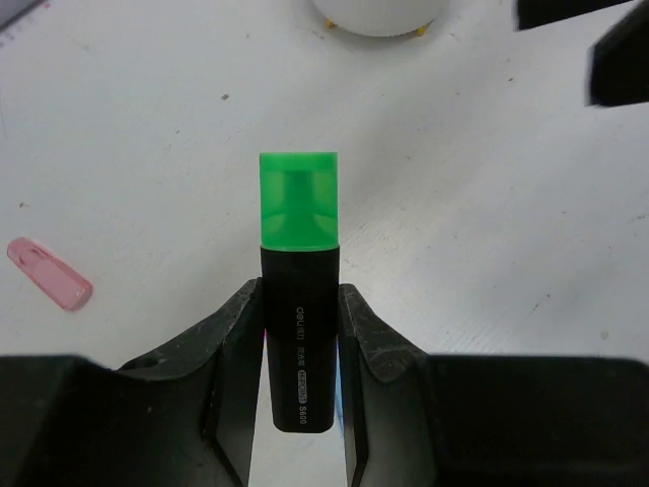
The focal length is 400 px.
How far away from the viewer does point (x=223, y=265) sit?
It's about 32.9 centimeters away.
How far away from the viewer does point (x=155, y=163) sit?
It's about 35.9 centimeters away.
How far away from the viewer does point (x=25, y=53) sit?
It's about 40.4 centimeters away.
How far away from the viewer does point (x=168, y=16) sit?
It's about 40.8 centimeters away.
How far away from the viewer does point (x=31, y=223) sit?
It's about 34.8 centimeters away.
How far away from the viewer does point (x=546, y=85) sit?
It's about 36.2 centimeters away.
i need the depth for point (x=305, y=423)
Close to 15.0 centimeters.
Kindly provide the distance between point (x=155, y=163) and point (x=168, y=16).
Just about 17.0 centimeters.
